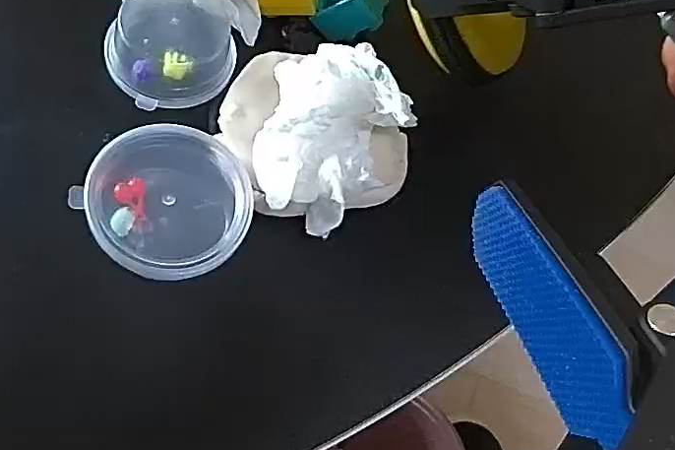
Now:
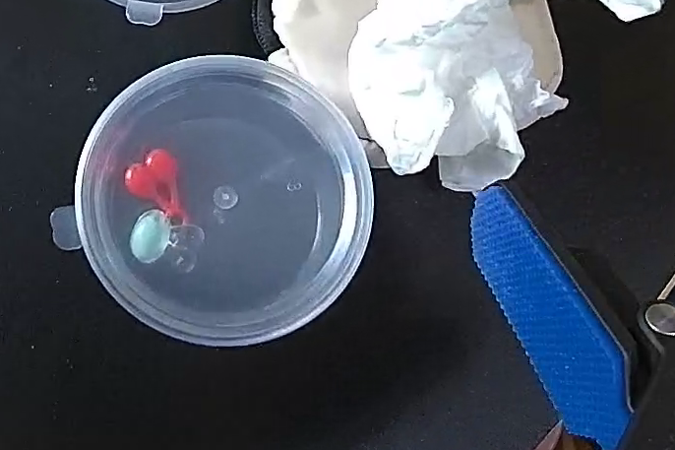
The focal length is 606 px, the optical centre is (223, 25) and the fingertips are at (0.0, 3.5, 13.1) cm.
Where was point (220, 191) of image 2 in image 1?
[168, 208]
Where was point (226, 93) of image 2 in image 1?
[182, 151]
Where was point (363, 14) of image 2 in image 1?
[267, 118]
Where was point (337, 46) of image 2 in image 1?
[250, 136]
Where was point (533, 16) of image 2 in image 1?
[388, 141]
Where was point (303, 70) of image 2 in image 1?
[229, 145]
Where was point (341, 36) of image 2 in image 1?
[254, 131]
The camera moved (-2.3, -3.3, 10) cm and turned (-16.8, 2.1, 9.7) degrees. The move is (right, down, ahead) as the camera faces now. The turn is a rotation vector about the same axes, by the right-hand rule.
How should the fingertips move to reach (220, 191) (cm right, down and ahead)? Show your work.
In image 1: (168, 208)
Lens distortion: small
Without the rotation = (168, 208) rotated by (16.8, -2.1, -9.7) degrees = (164, 34)
Shift in y = 34 - 191 = -157 px
Pixels from centre = 34 - 25 = 9 px
Depth = (focal length * move down - pixels from centre * move ahead) / shift = (606 * (-3.3) - 9 * 10) / (-157) = (-1999.8 - 90) / (-157) = -2089.8 / (-157) = 13.3 cm
Right of the camera = (x - centre x) * depth / focal length = (220 - 223) * 13.3 / 606 = -0.1 cm
Down from the camera = (y - centre y) * depth / focal length = (191 - 25) * 13.3 / 606 = 3.6 cm
From the fingertips = (right, down, depth) - fingertips = (-0.1, 3.6, 13.3) - (0.0, 3.5, 13.1) = (-0.1, 0.1, 0.2) cm
Would the fingertips close on that exact spot? yes
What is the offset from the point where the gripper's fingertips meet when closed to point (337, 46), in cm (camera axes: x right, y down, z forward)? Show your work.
In image 1: (250, 136)
Lens distortion: small
Without the rotation = (250, 136) rotated by (16.8, -2.1, -9.7) degrees = (231, -47)
Shift in x = 231 - 337 = -106 px
Pixels from centre = 231 - 223 = 8 px
Depth = (focal length * move right - pixels from centre * move ahead) / shift = (606 * (-2.3) - 8 * 10) / (-106) = (-1393.8 - 80) / (-106) = -1473.8 / (-106) = 13.9 cm
Right of the camera = (x - centre x) * depth / focal length = (337 - 223) * 13.9 / 606 = 2.6 cm
Down from the camera = (y - centre y) * depth / focal length = (46 - 25) * 13.9 / 606 = 0.5 cm
From the fingertips = (right, down, depth) - fingertips = (2.6, 0.5, 13.9) - (0.0, 3.5, 13.1) = (2.6, -3.0, 0.8) cm
Would the fingertips close on that exact spot? no
